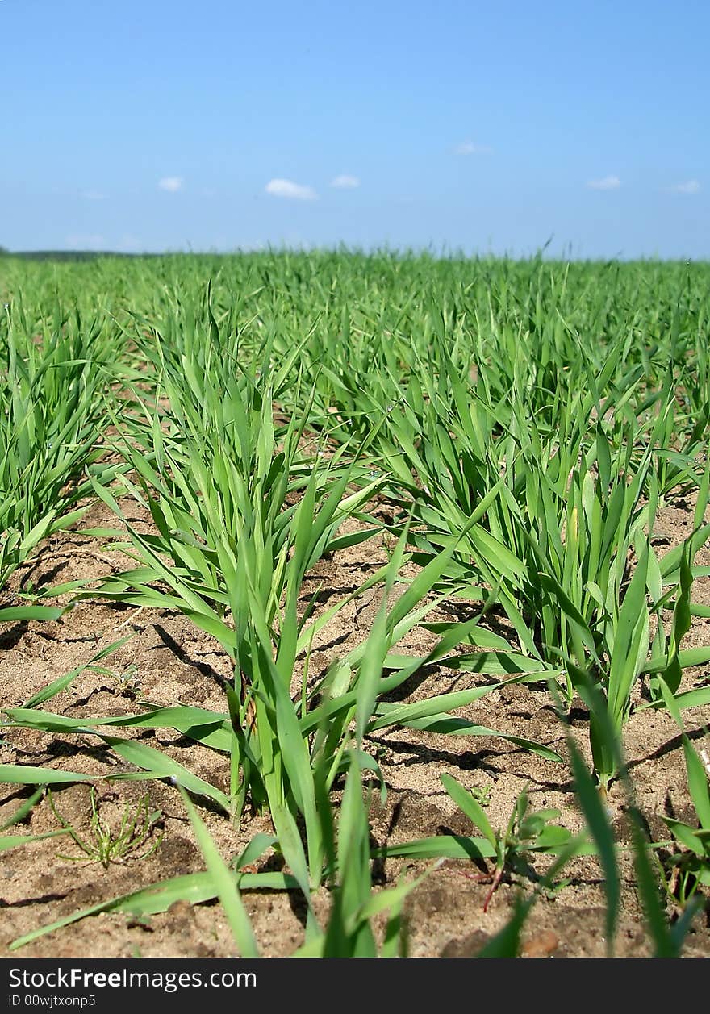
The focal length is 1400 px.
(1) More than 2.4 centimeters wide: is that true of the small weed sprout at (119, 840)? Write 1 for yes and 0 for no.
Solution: 1
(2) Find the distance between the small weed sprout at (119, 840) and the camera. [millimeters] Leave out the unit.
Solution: 718
